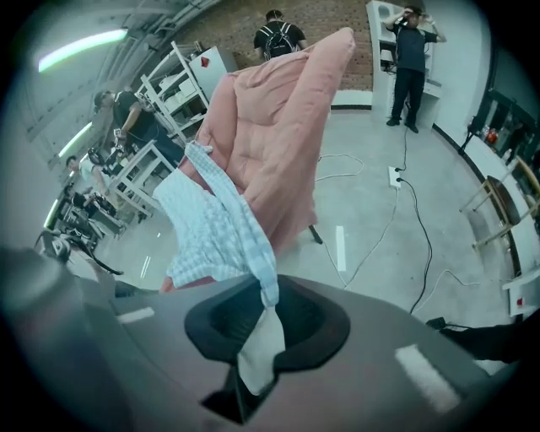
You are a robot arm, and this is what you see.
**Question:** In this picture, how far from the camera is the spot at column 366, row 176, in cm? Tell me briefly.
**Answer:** Somewhere near 91.1 cm.

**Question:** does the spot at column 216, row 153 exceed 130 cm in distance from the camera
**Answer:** Nope

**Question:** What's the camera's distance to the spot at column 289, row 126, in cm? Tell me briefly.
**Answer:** Estimated at 17.7 cm.

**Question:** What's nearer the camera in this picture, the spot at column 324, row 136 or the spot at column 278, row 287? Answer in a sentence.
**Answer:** The spot at column 278, row 287 is the nearer one.

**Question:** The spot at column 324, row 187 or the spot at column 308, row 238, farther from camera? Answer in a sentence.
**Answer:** My answer is the spot at column 324, row 187.

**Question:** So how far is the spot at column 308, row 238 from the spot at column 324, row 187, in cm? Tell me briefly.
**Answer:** Roughly 44.3 cm.

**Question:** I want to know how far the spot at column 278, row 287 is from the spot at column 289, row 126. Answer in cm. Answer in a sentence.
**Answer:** They're about 21.5 cm apart.

